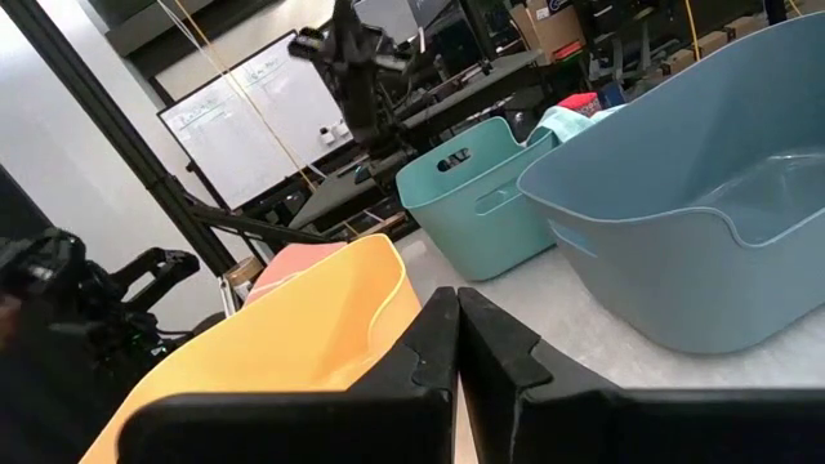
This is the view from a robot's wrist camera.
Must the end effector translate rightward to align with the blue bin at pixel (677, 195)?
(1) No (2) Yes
(2) Yes
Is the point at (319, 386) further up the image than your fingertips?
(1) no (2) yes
(1) no
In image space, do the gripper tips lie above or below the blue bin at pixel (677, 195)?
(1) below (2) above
(1) below
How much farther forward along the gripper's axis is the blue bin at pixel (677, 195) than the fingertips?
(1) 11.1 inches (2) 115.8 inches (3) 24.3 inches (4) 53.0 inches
(1) 11.1 inches
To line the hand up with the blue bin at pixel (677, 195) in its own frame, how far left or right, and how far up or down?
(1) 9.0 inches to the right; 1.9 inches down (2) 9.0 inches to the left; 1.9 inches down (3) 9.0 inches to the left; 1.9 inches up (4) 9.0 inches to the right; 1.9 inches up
(1) 9.0 inches to the right; 1.9 inches down
